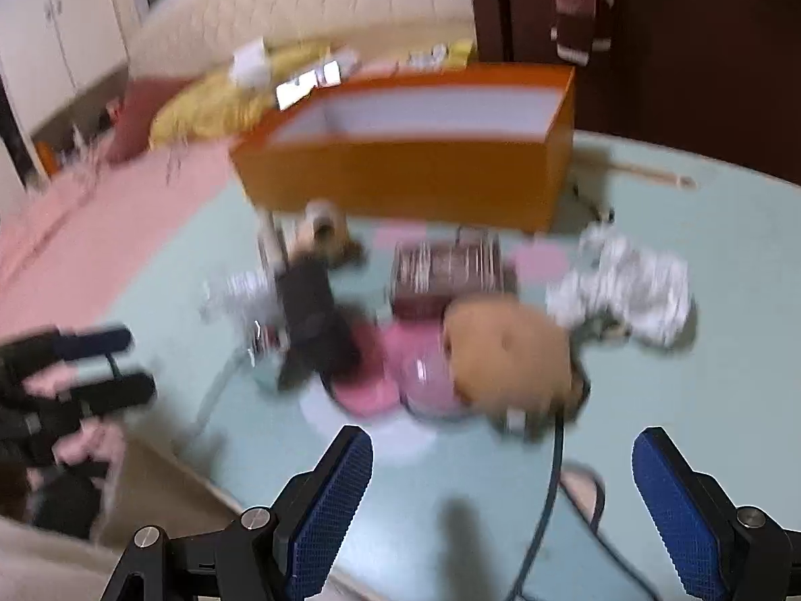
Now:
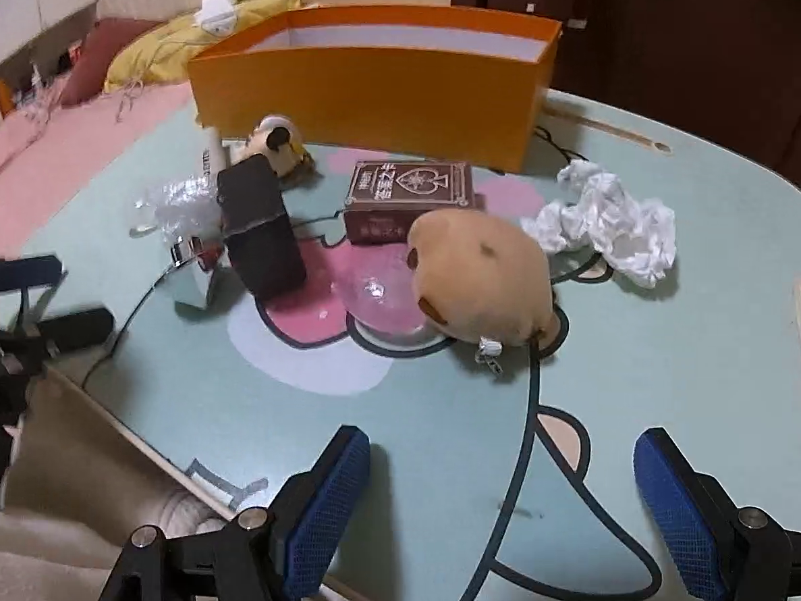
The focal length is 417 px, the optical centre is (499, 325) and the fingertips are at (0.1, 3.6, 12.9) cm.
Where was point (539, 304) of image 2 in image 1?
[558, 376]
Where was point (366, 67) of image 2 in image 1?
[397, 154]
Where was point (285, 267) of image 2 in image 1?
[343, 353]
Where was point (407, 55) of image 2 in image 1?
[429, 143]
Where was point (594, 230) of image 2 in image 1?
[611, 298]
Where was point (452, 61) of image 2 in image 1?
[470, 146]
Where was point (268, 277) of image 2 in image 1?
[328, 358]
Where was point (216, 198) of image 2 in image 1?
[276, 295]
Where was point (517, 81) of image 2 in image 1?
[530, 156]
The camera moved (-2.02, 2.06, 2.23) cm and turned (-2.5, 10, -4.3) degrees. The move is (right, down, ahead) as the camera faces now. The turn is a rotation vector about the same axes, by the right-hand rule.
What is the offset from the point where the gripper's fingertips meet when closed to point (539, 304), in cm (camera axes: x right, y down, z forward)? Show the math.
Same point in image 1: (558, 376)
Lens distortion: small
With the camera's turn undone = (558, 376) rotated by (2.5, -10, 4.3) degrees = (482, 359)
Shift in x = 482 − 539 = -57 px
Pixels from centre = 482 − 499 = -17 px
Depth = (focal length × move right − pixels from centre × move ahead) ÷ shift = (417 × (-2.02) − (-17) × 2.23) ÷ (-57) = (-842.34 − (-37.91)) ÷ (-57) = -804.43 ÷ (-57) = 14.1 cm
Right of the camera = (x − centre x) × depth ÷ focal length = (539 − 499) × 14.1 ÷ 417 = 1.4 cm
Down from the camera = (y − centre y) × depth ÷ focal length = (304 − 325) × 14.1 ÷ 417 = -0.7 cm
From the fingertips = (right, down, depth) − fingertips = (1.4, -0.7, 14.1) − (0.1, 3.6, 12.9) = (1.3, -4.3, 1.2) cm
Between the fingers? no
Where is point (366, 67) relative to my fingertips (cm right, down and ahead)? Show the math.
Same point in image 1: (397, 154)
Lens distortion: too large to triangulate
Estimated depth ≈ 17.4 cm
Right of the camera ≈ -6.7 cm
Down from the camera ≈ -13.1 cm
From the fingertips = (right, down, depth) − fingertips = (-6.7, -13.1, 17.4) − (0.1, 3.6, 12.9) = (-6.8, -16.7, 4.5) cm
Between the fingers? no
